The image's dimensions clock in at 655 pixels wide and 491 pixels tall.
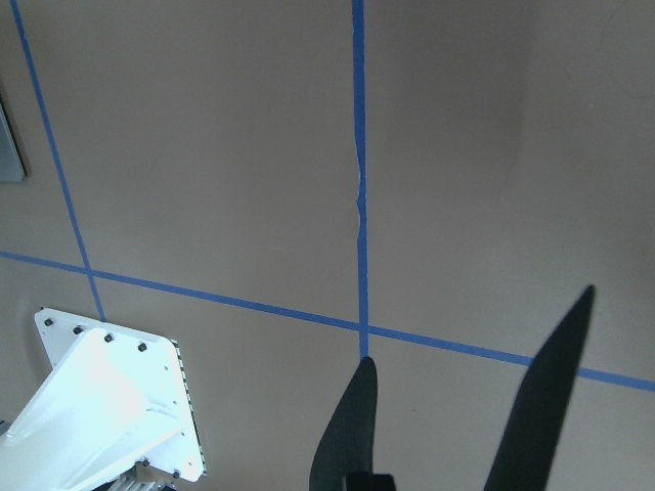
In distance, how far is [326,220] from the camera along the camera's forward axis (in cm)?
45.9

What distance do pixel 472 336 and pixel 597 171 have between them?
183mm

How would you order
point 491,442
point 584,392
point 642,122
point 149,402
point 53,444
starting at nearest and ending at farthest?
1. point 642,122
2. point 584,392
3. point 491,442
4. point 53,444
5. point 149,402

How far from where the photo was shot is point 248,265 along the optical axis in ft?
1.716

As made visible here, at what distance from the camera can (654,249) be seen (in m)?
0.357

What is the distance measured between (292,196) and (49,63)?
12.42 inches

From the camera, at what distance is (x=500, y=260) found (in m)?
0.408

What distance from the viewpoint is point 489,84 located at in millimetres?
354

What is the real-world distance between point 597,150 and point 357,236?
0.209 metres

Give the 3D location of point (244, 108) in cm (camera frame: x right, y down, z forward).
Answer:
(-7.9, -12.7, 44.5)

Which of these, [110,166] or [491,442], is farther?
[110,166]

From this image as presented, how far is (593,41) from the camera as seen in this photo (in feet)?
1.045

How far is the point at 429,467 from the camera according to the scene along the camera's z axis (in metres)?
0.538

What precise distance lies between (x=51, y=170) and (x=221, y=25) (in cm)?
31.8

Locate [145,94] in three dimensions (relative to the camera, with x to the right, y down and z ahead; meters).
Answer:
(-0.186, -0.153, 0.483)

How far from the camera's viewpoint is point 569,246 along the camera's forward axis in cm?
38.0

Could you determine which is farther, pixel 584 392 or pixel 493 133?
pixel 584 392

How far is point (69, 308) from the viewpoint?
695mm

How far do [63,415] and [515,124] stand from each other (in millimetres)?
638

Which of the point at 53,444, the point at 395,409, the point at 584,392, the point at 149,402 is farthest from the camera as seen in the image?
the point at 149,402

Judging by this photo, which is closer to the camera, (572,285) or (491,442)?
(572,285)

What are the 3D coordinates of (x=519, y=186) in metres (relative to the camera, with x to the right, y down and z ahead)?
(0.153, -0.046, 0.377)

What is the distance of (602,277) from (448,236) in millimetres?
125
